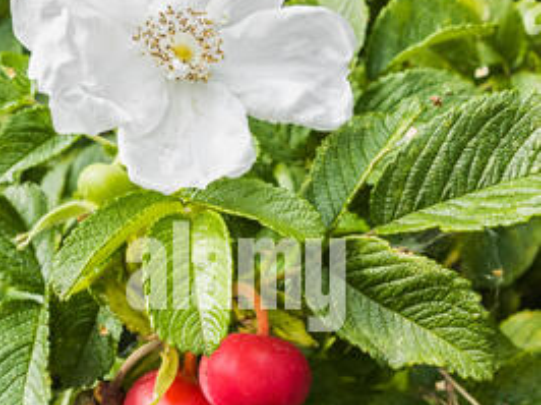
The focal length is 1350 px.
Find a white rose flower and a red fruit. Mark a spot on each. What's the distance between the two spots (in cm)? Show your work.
White rose flower: at (179, 53), depth ≈ 30.0 cm
Red fruit: at (255, 377), depth ≈ 29.9 cm
Offset in the image plane ≈ 7.4 cm
Depth offset = 30.0 - 29.9 = 0.1 cm
Total distance = sqrt(offset in the image plane^2 + depth offset^2) = sqrt(7.4^2 + 0.1^2) = 7.4 cm
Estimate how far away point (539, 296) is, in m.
0.45
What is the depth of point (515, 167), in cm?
30.8
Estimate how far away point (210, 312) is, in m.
0.28
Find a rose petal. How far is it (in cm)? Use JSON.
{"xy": [90, 37], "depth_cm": 29.1}
